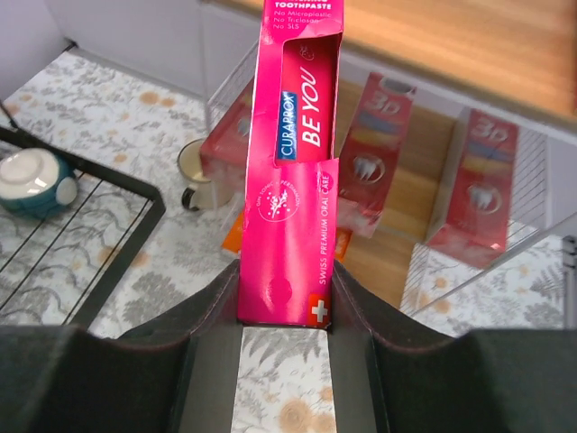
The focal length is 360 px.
Query: What is the depth value of the point at (436,130)?
Result: 16.4 inches.
Query: Who's farther from the camera here, the point at (129,260) or the point at (171,30)?
Result: The point at (171,30).
Query: What is the direct line distance between the point at (196,132) and the point at (129,260)?
Result: 11.8 inches.
Query: Between the point at (171,30) and the point at (417,195), how far is it?
Result: 22.4 inches.
Query: At what distance from the camera does the point at (148,198) appear?
Result: 23.0 inches.
Query: How far is the point at (436,130) from the point at (148,198)?
Result: 17.6 inches.
